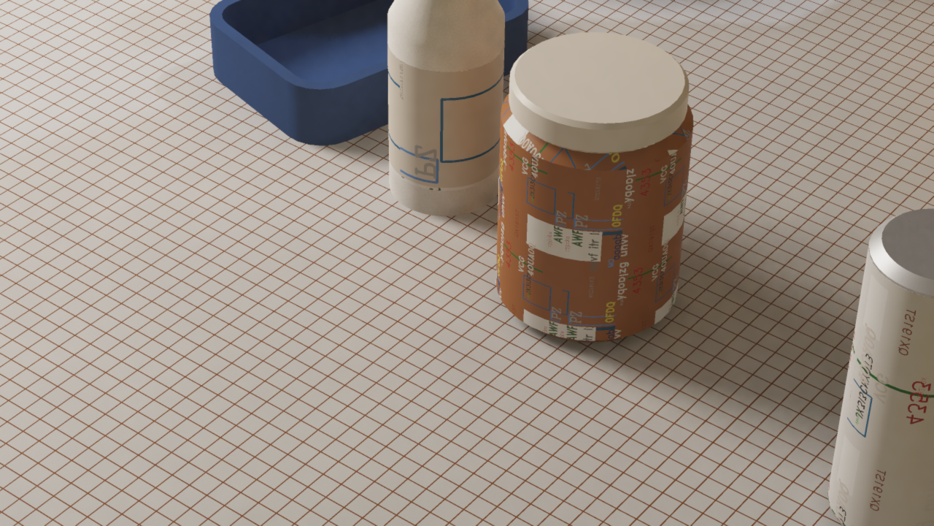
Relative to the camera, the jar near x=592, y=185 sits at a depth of 33.8 inches.
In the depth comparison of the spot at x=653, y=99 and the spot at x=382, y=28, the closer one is the spot at x=653, y=99.
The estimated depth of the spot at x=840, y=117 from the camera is 41.9 inches.
